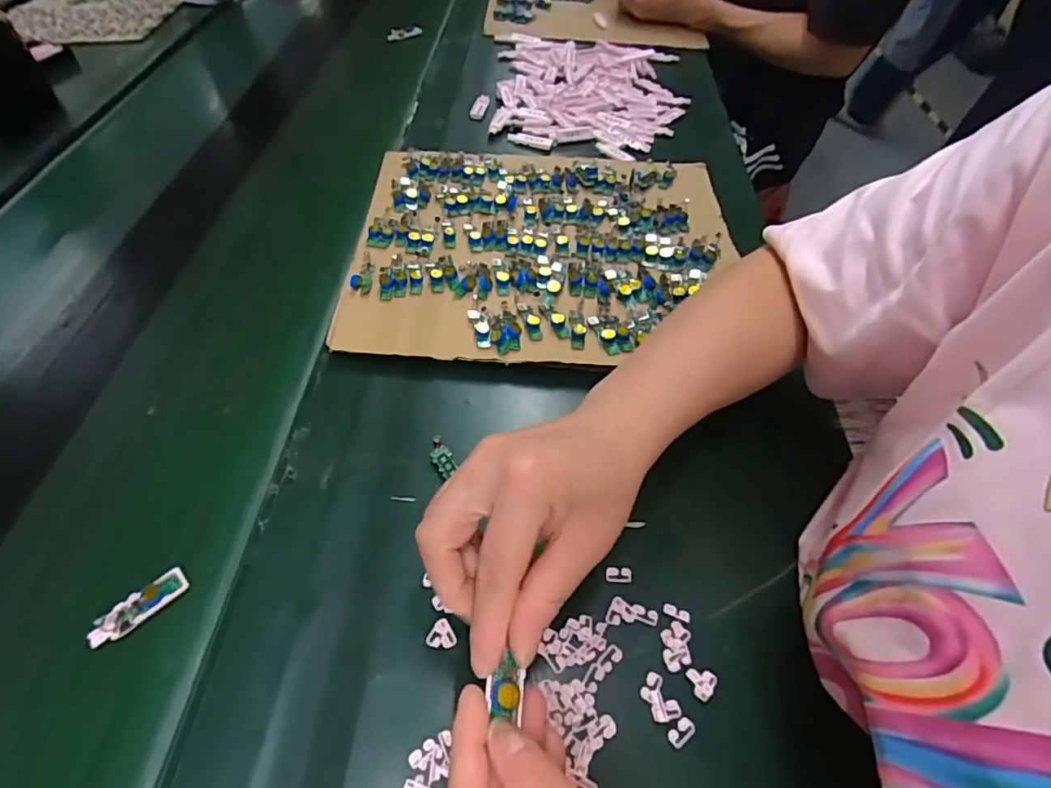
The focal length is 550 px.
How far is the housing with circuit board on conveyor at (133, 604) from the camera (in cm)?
32.5
